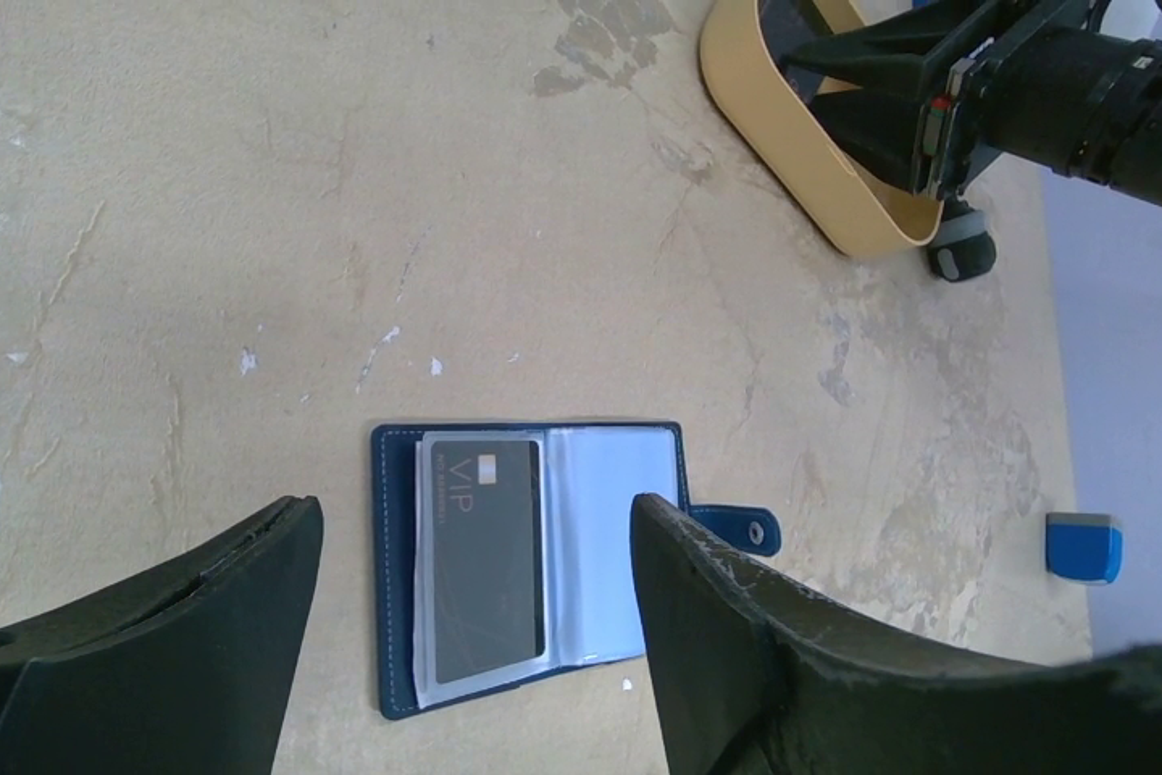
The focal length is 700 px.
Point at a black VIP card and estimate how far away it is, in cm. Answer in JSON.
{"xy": [486, 472], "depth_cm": 26.4}
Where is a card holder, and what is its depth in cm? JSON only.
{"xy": [610, 460], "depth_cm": 30.0}
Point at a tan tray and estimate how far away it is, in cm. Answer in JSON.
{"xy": [877, 222], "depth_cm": 39.2}
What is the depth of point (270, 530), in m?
0.116
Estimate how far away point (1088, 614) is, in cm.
58.8
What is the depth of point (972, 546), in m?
0.488
